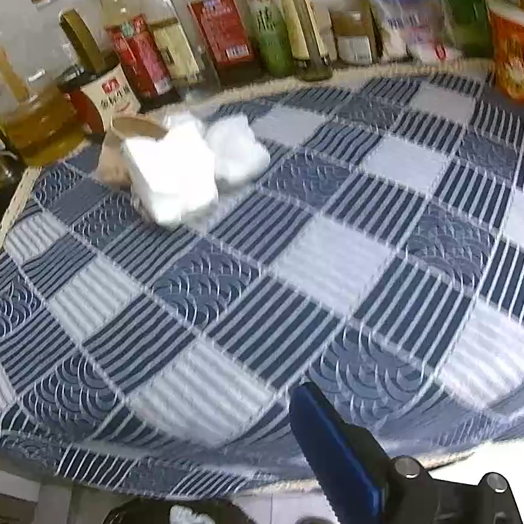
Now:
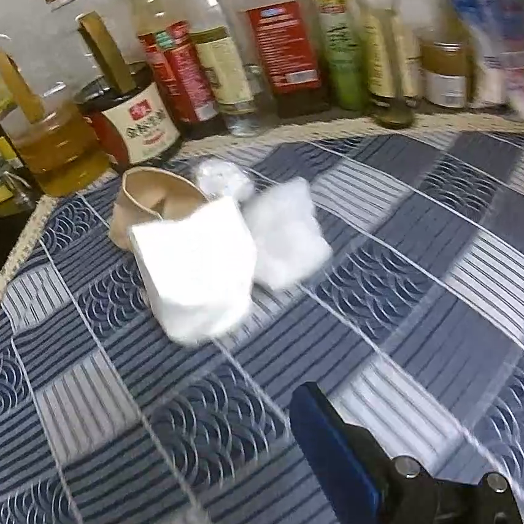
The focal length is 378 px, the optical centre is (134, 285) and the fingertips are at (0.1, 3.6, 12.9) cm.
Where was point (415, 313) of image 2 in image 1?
[341, 189]
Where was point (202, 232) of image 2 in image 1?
[176, 144]
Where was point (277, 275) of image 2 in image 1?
[231, 170]
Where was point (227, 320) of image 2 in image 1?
[201, 202]
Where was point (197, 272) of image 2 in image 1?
[176, 169]
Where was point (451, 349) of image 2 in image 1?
[374, 206]
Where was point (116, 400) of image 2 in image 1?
[121, 284]
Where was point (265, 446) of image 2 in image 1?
[247, 286]
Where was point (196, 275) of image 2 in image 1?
[175, 172]
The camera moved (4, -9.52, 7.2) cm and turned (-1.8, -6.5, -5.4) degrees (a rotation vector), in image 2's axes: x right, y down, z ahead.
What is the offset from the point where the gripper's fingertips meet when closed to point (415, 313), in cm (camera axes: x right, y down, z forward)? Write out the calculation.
In image 1: (341, 189)
Lens distortion: too large to triangulate
Depth ≈ 19.7 cm
Right of the camera ≈ 18.4 cm
Down from the camera ≈ 1.9 cm
From the fingertips = (right, down, depth) - fingertips = (18.4, 1.9, 19.7) - (0.1, 3.6, 12.9) = (18.3, -1.7, 6.8) cm
If I closed now, would that point be between the fingertips? no
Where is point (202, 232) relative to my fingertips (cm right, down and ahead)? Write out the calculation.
In image 1: (176, 144)
Lens distortion: too large to triangulate
Depth ≈ 23.5 cm
Right of the camera = (x - centre x) * depth / focal length = (202 - 134) * 23.5 / 378 = 4.2 cm
Down from the camera = (y - centre y) * depth / focal length = (232 - 285) * 23.5 / 378 = -3.3 cm
From the fingertips = (right, down, depth) - fingertips = (4.2, -3.3, 23.5) - (0.1, 3.6, 12.9) = (4.1, -6.9, 10.6) cm
If I closed now, would that point be between the fingertips? no
